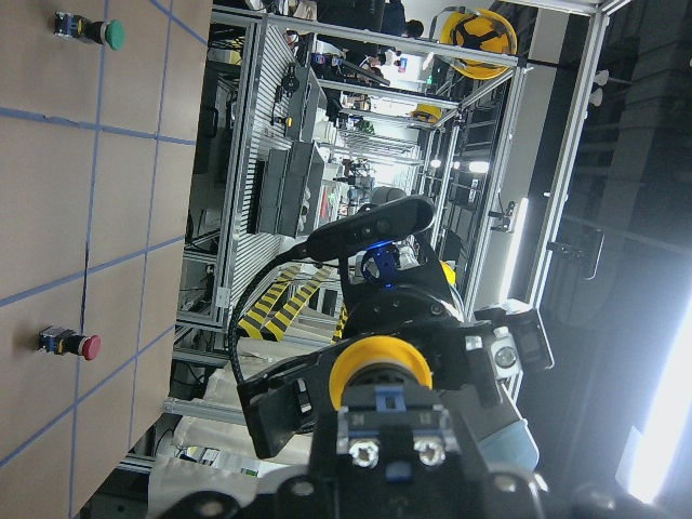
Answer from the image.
Question: How far from the camera would you say the spot at (128,429) is?
A: 14.6 inches
B: 21.3 inches
C: 45.6 inches
D: 31.2 inches
Answer: C

Question: Range to the spot at (26,437)?
A: 48.9 inches
B: 29.8 inches
Answer: B

Question: Report the point-to-point distance between the spot at (5,393) and the cap at (115,35).
A: 38.2 inches
B: 5.7 inches
C: 20.2 inches
D: 10.7 inches
Answer: C

Question: How far from the camera would you say the spot at (483,442) is?
A: 1.9 inches
B: 9.6 inches
C: 3.2 inches
D: 5.6 inches
Answer: B

Question: From the camera, how far is the cap at (115,35)?
A: 13.0 inches
B: 26.4 inches
Answer: B

Question: Is it more than 110 inches from the camera to the spot at (283,23)?
A: Yes
B: No
Answer: B

Question: Pick the farther one: the spot at (382,467) or the spot at (16,173).
A: the spot at (16,173)
B: the spot at (382,467)
Answer: A

Question: Report the depth value at the spot at (5,393).
A: 15.4 inches
B: 48.0 inches
C: 27.2 inches
Answer: C

